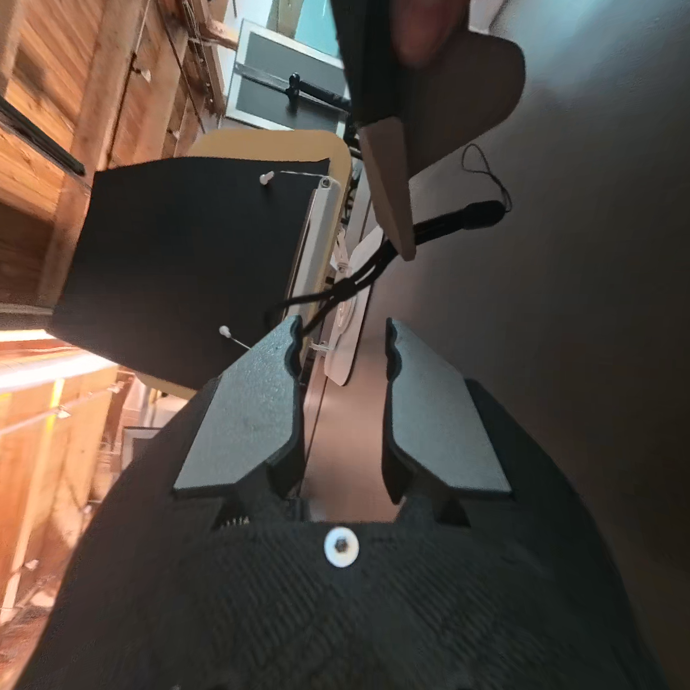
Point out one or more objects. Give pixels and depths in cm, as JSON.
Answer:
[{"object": "black cloth panel", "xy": [179, 261], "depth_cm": 37.1}, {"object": "strap", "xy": [354, 287], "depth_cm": 16.2}]

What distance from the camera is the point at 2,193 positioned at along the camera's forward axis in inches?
104.45

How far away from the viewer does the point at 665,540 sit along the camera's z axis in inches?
2.93

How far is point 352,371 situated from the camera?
371mm

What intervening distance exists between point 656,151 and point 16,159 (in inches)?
174.23

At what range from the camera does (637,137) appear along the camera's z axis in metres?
0.105

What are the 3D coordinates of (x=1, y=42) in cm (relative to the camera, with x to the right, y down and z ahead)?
(-251.6, -221.4, 211.9)

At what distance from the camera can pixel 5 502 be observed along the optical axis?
3.312 meters

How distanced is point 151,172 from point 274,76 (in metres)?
0.572

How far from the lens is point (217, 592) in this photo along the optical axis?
0.146 ft

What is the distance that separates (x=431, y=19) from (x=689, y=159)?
0.089 metres

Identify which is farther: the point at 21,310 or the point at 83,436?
the point at 83,436

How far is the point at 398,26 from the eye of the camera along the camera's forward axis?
8.6cm

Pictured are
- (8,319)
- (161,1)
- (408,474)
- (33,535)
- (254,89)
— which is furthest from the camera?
(33,535)

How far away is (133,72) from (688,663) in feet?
20.307

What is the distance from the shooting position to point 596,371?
0.325 ft

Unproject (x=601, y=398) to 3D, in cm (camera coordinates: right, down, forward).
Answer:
(8.5, 1.8, 9.6)

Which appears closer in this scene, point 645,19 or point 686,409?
point 686,409
